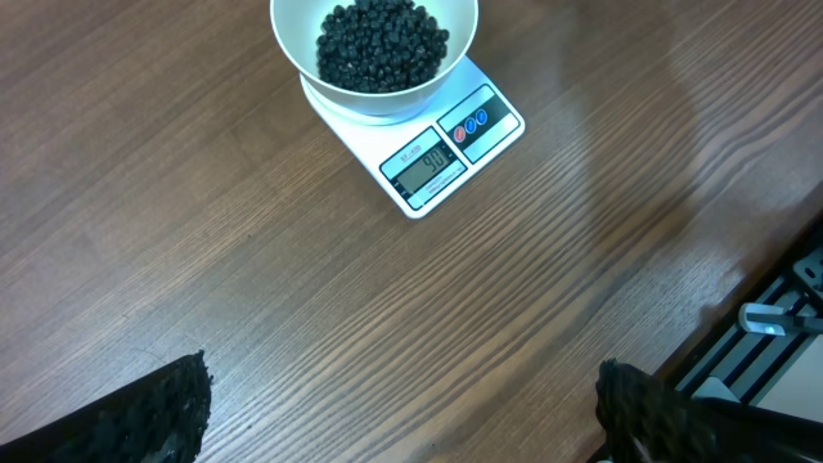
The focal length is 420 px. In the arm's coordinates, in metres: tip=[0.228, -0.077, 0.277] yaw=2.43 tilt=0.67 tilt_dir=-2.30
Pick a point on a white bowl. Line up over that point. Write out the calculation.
White bowl: at (304, 26)
Where the gripper would land: (407, 339)
Gap right in the image ≈ -0.097 m
Gap up in the image ≈ 0.274 m
Image right, in the arm's axes = (cos(yaw), sin(yaw)) = (cos(2.43), sin(2.43)) = (-0.757, 0.653)
Image up, in the arm's axes = (-sin(yaw), cos(yaw)) = (-0.653, -0.757)
Move = gap right × image right + gap up × image up = -0.097 × (-0.757, 0.653) + 0.274 × (-0.653, -0.757) = (-0.105, -0.271) m
New position = tip + move = (0.228, -0.077) + (-0.105, -0.271) = (0.123, -0.348) m
Distance to move = √((-0.105)² + (-0.271)²) = 0.291 m
Lined up before the move (within 0.02 m)? 0.291 ≥ 0.02, so no
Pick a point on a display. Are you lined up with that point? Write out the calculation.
Display: at (432, 162)
Where the gripper would land: (407, 339)
Gap right in the image ≈ 0.021 m
Gap up in the image ≈ 0.162 m
Image right, in the arm's axes = (cos(yaw), sin(yaw)) = (cos(2.43), sin(2.43)) = (-0.757, 0.653)
Image up, in the arm's axes = (-sin(yaw), cos(yaw)) = (-0.653, -0.757)
Move = gap right × image right + gap up × image up = 0.021 × (-0.757, 0.653) + 0.162 × (-0.653, -0.757) = (-0.122, -0.109) m
New position = tip + move = (0.228, -0.077) + (-0.122, -0.109) = (0.106, -0.186) m
Distance to move = √((-0.122)² + (-0.109)²) = 0.164 m
Lined up (within 0.02 m)? 0.164 ≥ 0.02, so no
